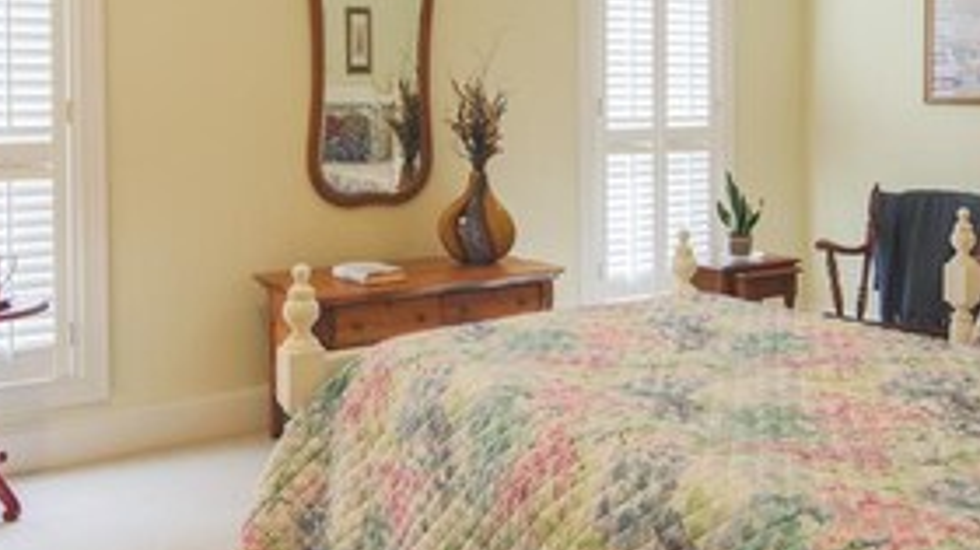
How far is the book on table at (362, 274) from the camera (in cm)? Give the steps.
Edge pixels: (330, 273), (404, 273)
Physical size: about 26.9 cm
Size in pixels = 404 - 330 = 74 px
Focal length: about 1140 px
Distance = focal length * physical size / size in pixels = 1140 * 26.9 / 74 = 414.4 cm
